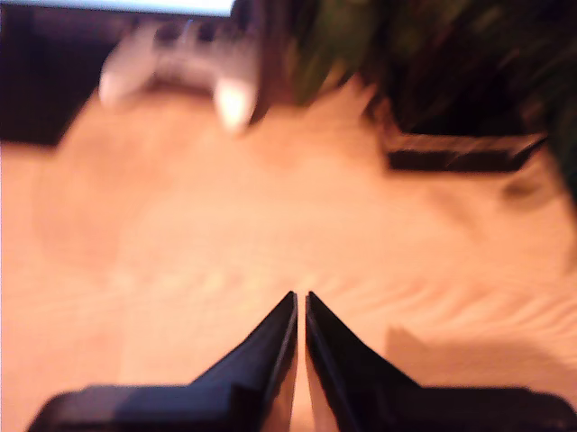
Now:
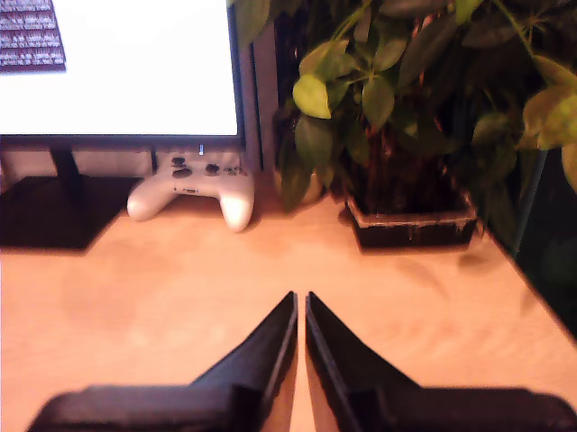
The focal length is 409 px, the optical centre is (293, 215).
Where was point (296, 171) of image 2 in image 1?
[314, 53]
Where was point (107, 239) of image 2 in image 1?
[80, 137]
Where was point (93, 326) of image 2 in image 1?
[72, 261]
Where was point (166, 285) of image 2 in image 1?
[153, 209]
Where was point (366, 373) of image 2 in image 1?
on the gripper
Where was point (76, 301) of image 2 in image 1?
[50, 226]
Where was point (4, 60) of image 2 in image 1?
out of view
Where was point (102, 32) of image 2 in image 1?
out of view
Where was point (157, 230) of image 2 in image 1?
[139, 127]
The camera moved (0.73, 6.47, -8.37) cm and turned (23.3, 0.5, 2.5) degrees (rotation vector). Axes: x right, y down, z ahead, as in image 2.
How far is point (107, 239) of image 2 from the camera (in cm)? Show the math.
Same point in image 1: (80, 137)
Lens distortion: small
Corrected for the turn = (80, 137) rotated by (-23.3, -0.5, -2.5) degrees = (74, 315)
Shift in y = 315 - 239 = 76 px
Pixels from centre = 315 - 215 = 100 px
Depth = (focal length * move down - pixels from centre * move ahead) / shift = (409 * 6.47 - 100 * (-8.37)) / 76 = (2646.23 - (-837)) / 76 = 3483.23 / 76 = 45.8 cm
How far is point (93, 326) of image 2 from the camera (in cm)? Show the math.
Same point in image 1: (72, 261)
Lens distortion: small
Corrected for the turn = (72, 261) rotated by (-23.3, -0.5, -2.5) degrees = (40, 461)
Shift in y = 461 - 326 = 135 px
Pixels from centre = 461 - 215 = 246 px
Depth = (focal length * move down - pixels from centre * move ahead) / shift = (409 * 6.47 - 246 * (-8.37)) / 135 = (2646.23 - (-2059.02)) / 135 = 4705.25 / 135 = 34.9 cm
